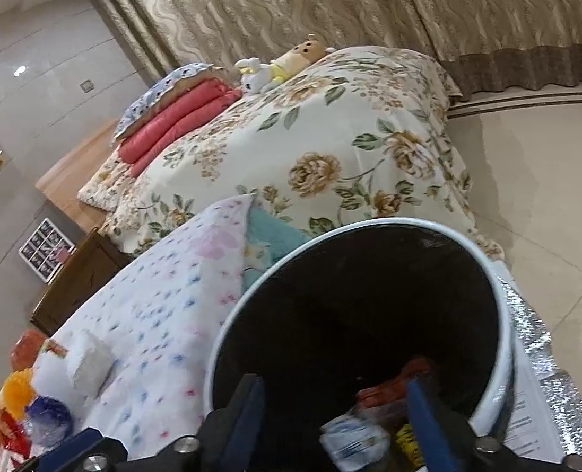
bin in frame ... yes
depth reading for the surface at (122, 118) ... 135.5 cm
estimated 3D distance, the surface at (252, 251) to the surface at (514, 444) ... 37.2 cm
